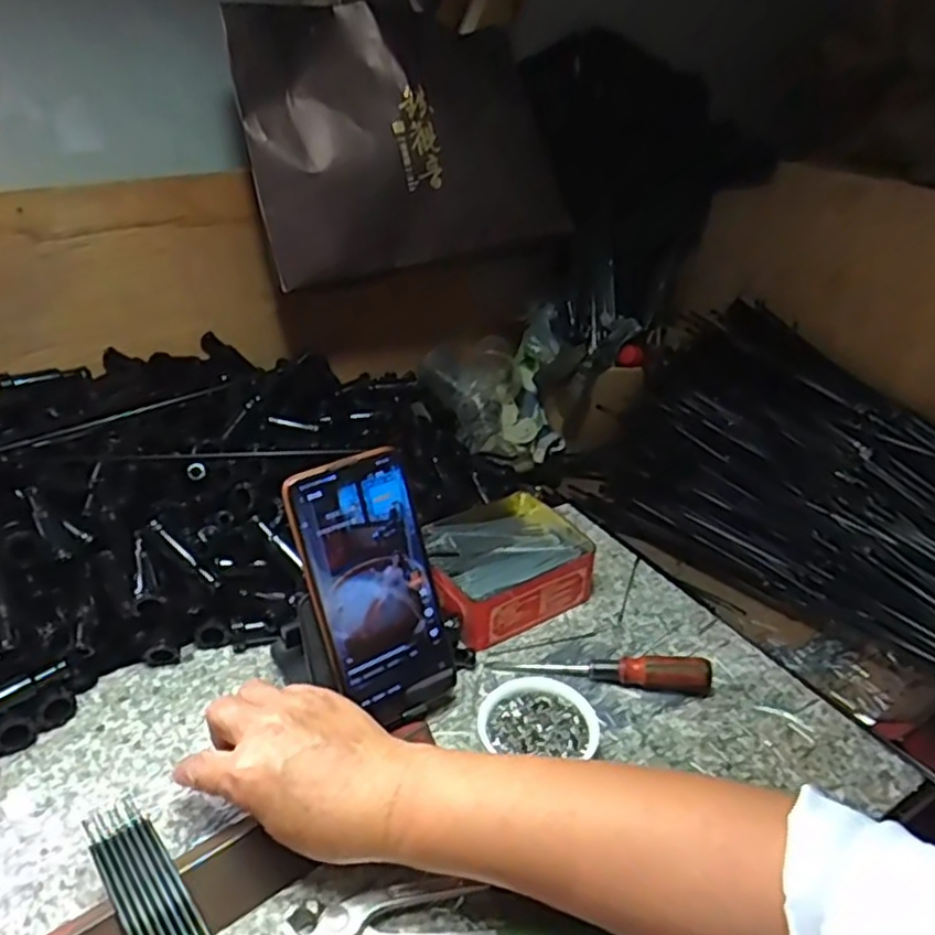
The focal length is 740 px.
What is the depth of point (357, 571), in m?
0.45
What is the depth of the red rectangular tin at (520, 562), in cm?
58.9
